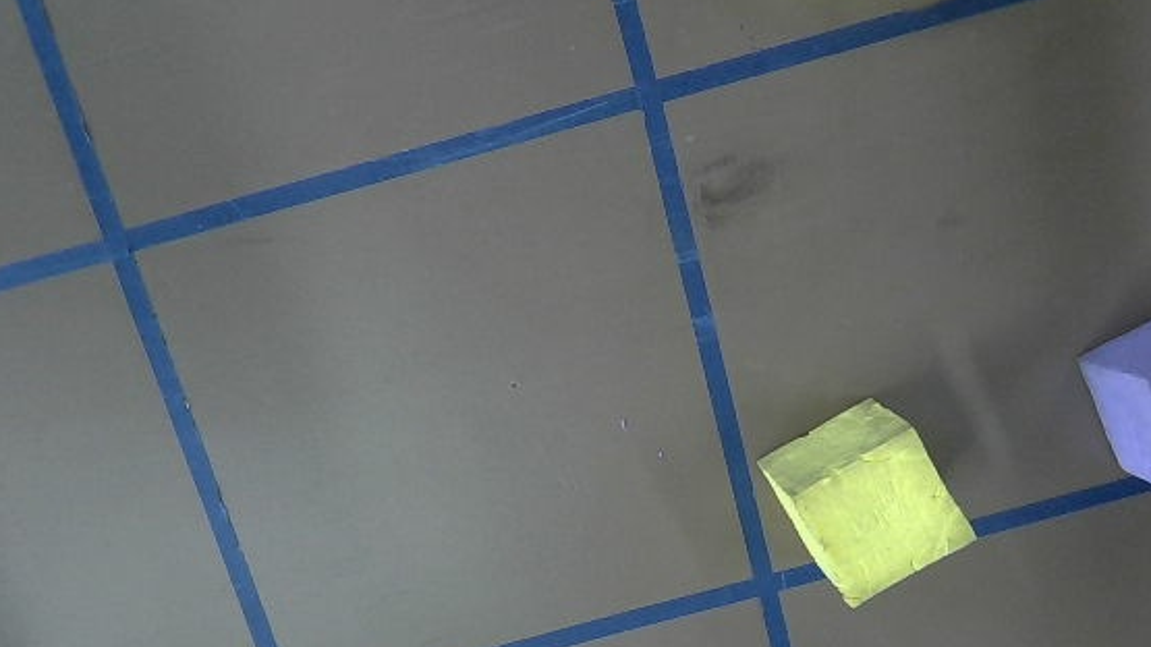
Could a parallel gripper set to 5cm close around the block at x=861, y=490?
nope
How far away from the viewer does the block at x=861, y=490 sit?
40cm
